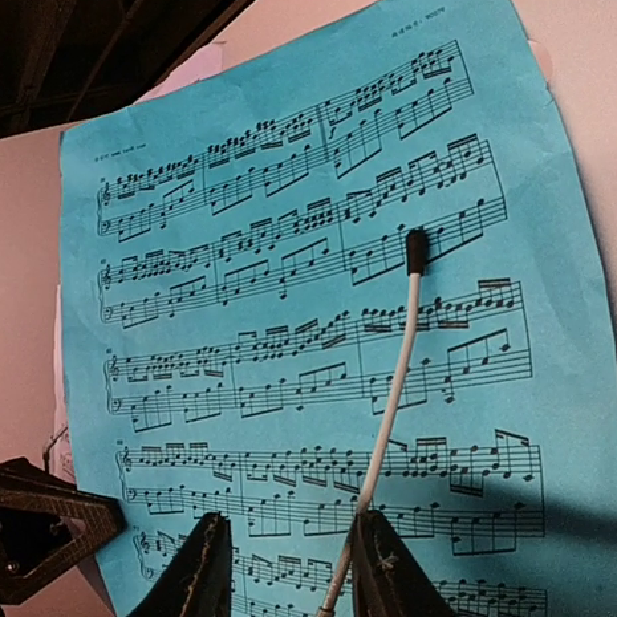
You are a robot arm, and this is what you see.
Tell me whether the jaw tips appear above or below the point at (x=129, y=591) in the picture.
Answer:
above
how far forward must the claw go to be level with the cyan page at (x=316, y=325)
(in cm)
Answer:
6.4
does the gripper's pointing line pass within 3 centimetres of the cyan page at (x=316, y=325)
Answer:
yes
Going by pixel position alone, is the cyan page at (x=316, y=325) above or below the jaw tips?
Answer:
above
